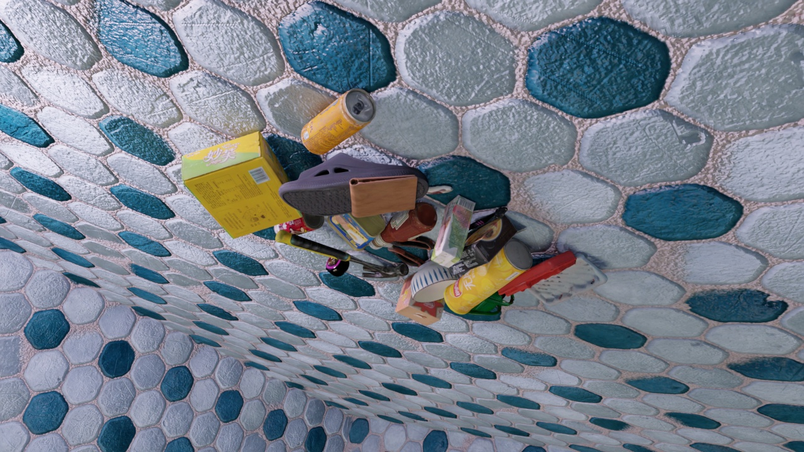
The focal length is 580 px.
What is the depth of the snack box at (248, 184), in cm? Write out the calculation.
Endpoints: (195, 197), (283, 169)
Physical size ≈ 18.0 cm
Size in the image = √((283 - 195)² + (197 - 169)²) = 92 px
Distance from the camera = focal length × physical size / size in the image = 580 × 18.0 / 92 = 113.5 cm
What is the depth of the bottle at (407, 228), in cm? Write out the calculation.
Endpoints: (369, 244), (436, 211)
Physical size ≈ 15.0 cm
Size in the image = √((436 - 369)² + (244 - 211)²) = 75 px
Distance from the camera = focal length × physical size / size in the image = 580 × 15.0 / 75 = 116.0 cm
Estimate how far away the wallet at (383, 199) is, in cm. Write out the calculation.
Endpoints: (350, 198), (416, 194)
Physical size ≈ 11.5 cm
Size in the image = √((416 - 350)² + (198 - 194)²) = 66 px
Distance from the camera = focal length × physical size / size in the image = 580 × 11.5 / 66 = 101.1 cm
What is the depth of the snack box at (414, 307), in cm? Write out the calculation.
Endpoints: (400, 292), (442, 312)
Physical size ≈ 11.4 cm
Size in the image = √((442 - 400)² + (312 - 292)²) = 47 px
Distance from the camera = focal length × physical size / size in the image = 580 × 11.4 / 47 = 140.7 cm
